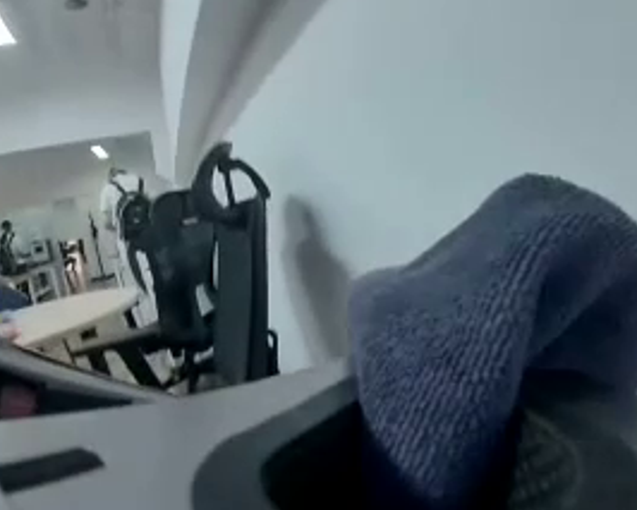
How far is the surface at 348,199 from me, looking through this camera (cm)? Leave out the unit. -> 67.3
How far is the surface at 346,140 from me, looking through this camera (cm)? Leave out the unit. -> 61.9
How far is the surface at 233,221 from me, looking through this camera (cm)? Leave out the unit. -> 75.6
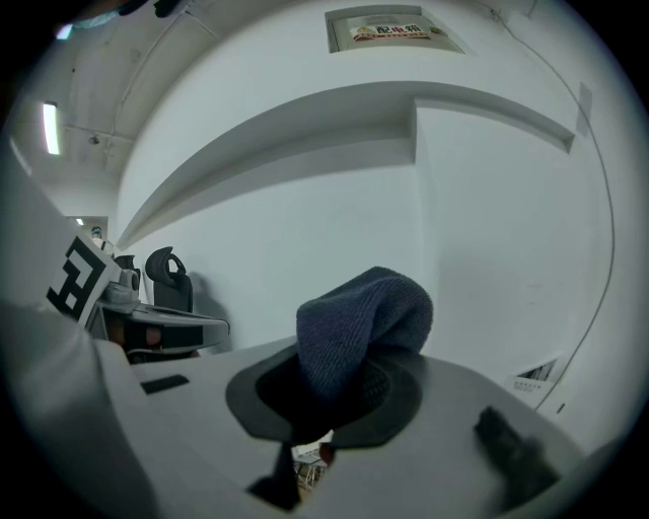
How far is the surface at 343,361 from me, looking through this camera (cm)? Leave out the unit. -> 6.6
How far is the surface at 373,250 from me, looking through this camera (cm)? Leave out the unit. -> 41.9
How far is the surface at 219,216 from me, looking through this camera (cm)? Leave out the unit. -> 59.0
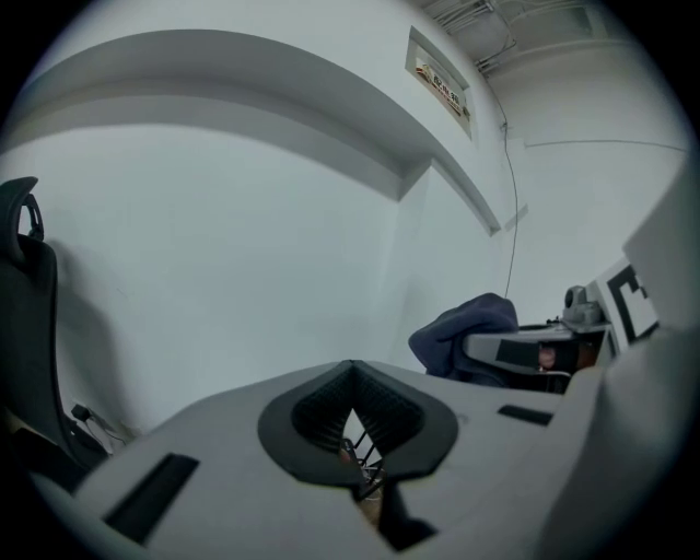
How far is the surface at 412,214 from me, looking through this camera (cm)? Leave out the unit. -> 46.2
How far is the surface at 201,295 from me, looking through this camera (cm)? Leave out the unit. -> 30.8
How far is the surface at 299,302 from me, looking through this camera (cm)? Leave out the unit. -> 42.4
